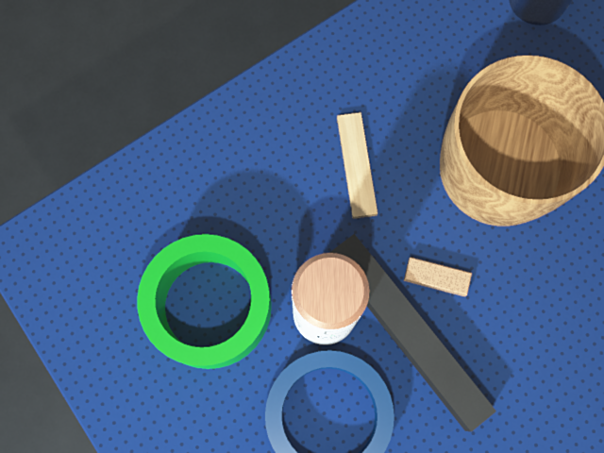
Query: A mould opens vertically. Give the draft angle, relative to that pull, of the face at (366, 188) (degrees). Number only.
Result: 90
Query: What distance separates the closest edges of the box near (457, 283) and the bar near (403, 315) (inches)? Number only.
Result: 0.5
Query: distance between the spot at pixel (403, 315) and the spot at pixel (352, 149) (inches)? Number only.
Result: 6.0
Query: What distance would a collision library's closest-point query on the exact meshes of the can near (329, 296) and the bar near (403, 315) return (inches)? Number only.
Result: 0.2
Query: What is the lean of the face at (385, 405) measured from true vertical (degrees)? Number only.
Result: 90
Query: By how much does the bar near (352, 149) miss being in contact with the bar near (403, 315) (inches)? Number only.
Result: 0.7
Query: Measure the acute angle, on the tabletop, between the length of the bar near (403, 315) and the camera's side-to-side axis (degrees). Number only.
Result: 53
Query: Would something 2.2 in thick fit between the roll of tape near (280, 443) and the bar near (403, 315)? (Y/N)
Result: N
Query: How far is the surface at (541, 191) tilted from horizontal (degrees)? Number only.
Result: 0
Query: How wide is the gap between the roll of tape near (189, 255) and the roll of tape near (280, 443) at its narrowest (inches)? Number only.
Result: 1.2
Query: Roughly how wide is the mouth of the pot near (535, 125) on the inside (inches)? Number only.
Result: 4.4
